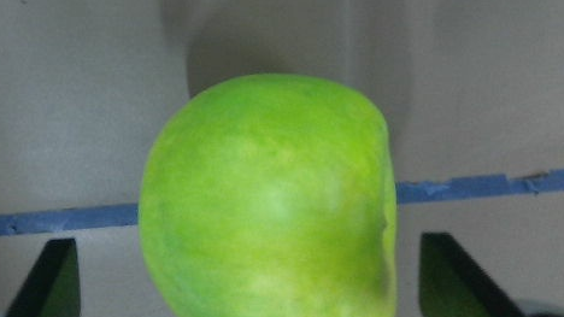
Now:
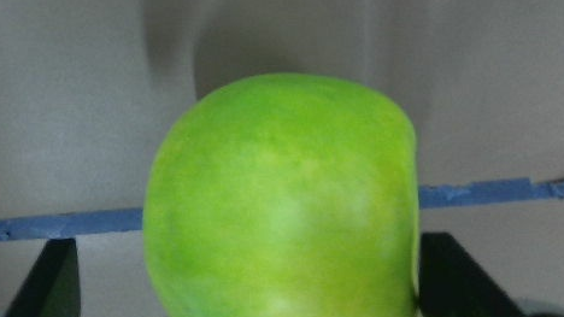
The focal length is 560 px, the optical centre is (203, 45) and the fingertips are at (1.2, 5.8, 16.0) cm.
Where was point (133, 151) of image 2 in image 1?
[131, 149]
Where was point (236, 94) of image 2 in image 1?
[222, 92]
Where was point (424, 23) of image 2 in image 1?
[401, 28]
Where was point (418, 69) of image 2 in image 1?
[397, 71]
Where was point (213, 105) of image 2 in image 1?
[202, 102]
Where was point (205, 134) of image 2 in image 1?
[193, 129]
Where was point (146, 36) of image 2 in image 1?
[142, 42]
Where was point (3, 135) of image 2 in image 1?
[9, 135]
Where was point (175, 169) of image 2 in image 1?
[166, 161]
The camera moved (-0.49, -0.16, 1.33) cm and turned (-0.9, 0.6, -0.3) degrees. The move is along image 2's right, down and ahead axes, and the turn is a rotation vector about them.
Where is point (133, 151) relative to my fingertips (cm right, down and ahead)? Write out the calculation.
Match in image 1: (131, 149)
Lens distortion: small
Corrected for the turn = (131, 149) rotated by (0.9, -0.6, 0.3) degrees = (125, 140)
Parallax in y = 140 - 151 = -11 px
Pixels from centre = 140 - 45 = 95 px
Depth = (focal length * move down - pixels from centre * move ahead) / parallax = (560 * (-0.16) - 95 * 1.33) / (-11) = (-89.6 - 126.35) / (-11) = -215.95 / (-11) = 19.6 cm
Right of the camera = (x - centre x) * depth / focal length = (133 - 203) * 19.6 / 560 = -2.5 cm
Down from the camera = (y - centre y) * depth / focal length = (151 - 45) * 19.6 / 560 = 3.7 cm
From the fingertips = (right, down, depth) - fingertips = (-2.5, 3.7, 19.6) - (1.2, 5.8, 16.0) = (-3.7, -2.1, 3.6) cm
Between the fingers? no
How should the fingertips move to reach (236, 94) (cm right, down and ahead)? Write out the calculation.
Match in image 1: (222, 92)
Lens distortion: small
Corrected for the turn = (222, 92) rotated by (0.9, -0.6, 0.3) degrees = (216, 83)
Parallax in x = 216 - 236 = -20 px
Pixels from centre = 216 - 203 = 13 px
Depth = (focal length * move right - pixels from centre * move ahead) / parallax = (560 * (-0.49) - 13 * 1.33) / (-20) = (-274.4 - 17.29) / (-20) = -291.69 / (-20) = 14.6 cm
Right of the camera = (x - centre x) * depth / focal length = (236 - 203) * 14.6 / 560 = 0.9 cm
Down from the camera = (y - centre y) * depth / focal length = (94 - 45) * 14.6 / 560 = 1.3 cm
From the fingertips = (right, down, depth) - fingertips = (0.9, 1.3, 14.6) - (1.2, 5.8, 16.0) = (-0.3, -4.5, -1.4) cm
Between the fingers? no
